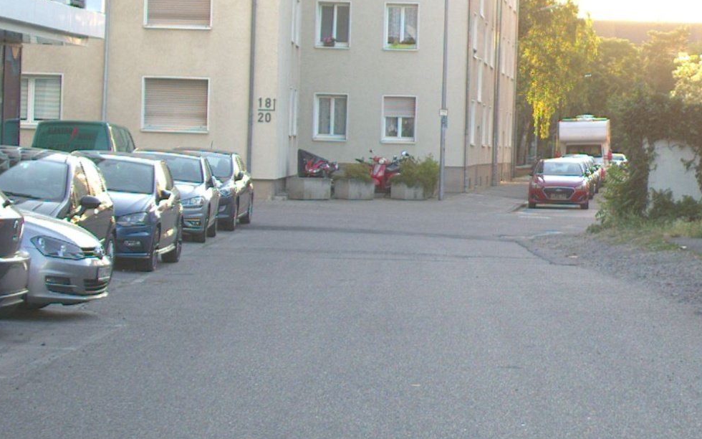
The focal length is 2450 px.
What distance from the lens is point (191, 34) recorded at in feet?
216

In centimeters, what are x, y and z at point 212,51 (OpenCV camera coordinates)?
(-370, -447, 6595)

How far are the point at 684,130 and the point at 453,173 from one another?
26.4 m

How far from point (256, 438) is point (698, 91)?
3534 centimetres

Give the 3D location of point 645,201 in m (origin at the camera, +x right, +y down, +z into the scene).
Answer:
(5.75, -0.34, 47.82)

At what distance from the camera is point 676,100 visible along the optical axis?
156 ft

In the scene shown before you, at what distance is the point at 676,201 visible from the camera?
1878 inches

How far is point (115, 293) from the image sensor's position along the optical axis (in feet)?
73.4

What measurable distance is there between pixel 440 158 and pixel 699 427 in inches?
2278

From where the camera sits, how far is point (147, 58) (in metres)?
66.0

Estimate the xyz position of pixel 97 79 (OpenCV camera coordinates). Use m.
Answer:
(-6.79, -3.71, 66.08)

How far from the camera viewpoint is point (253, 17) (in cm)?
6587

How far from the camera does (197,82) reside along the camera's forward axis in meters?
66.3

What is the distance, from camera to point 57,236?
21869 millimetres

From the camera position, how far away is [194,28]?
66000mm
